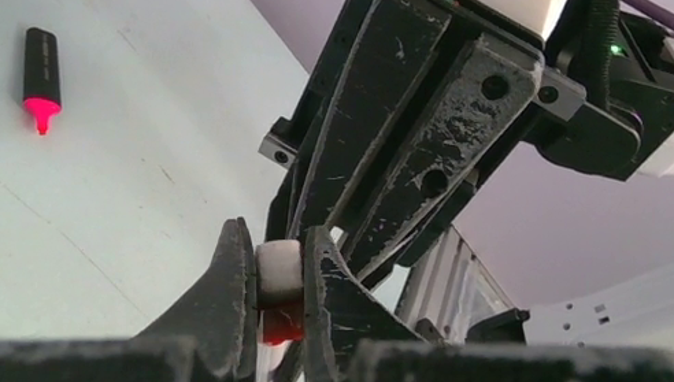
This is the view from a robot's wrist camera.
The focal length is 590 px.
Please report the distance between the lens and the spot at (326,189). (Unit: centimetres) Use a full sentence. The depth of the spot at (326,189) is 18cm.
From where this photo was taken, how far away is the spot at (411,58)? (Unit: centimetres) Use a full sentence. Measured from the camera, the spot at (411,58) is 17cm away.
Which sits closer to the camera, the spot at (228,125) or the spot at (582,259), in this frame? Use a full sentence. In this photo, of the spot at (228,125) and the spot at (582,259), the one closer to the camera is the spot at (228,125).
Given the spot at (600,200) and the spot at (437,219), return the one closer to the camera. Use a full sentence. Measured from the camera, the closer of the spot at (600,200) and the spot at (437,219) is the spot at (437,219).
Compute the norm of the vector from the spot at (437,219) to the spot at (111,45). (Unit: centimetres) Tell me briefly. Straight-line distance, the spot at (437,219) to the spot at (111,45): 41cm.
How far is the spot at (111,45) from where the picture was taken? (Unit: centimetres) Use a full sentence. In this image, the depth of the spot at (111,45) is roughly 52cm.
